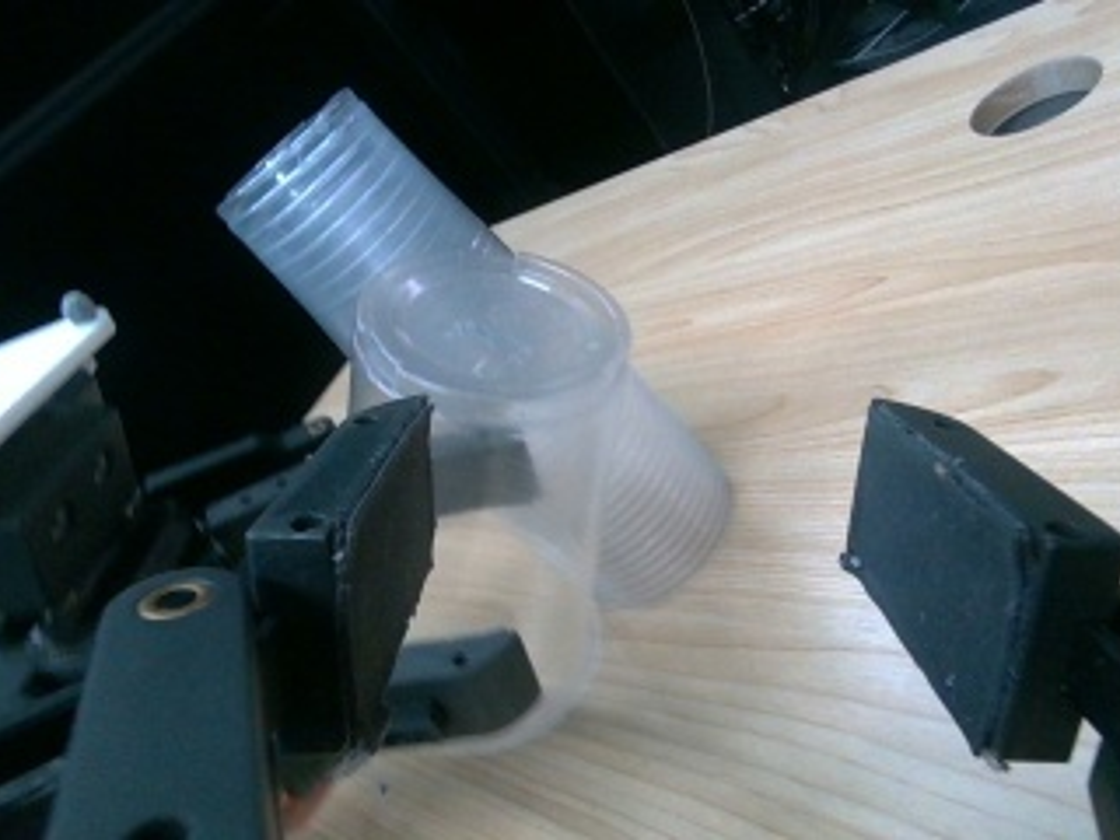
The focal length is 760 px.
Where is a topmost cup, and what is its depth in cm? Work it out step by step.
Position in the image: (341, 211)
Edge pixels: (292, 290), (425, 170)
Size in the image = √((425 − 292)² + (290 − 170)²) = 179 px
Real size ≈ 5.0 cm
Distance = focal length × real size ÷ size in the image = 760 × 5.0 ÷ 179 = 21.2 cm
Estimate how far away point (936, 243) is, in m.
0.304
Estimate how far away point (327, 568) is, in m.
0.069
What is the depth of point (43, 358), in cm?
17.0
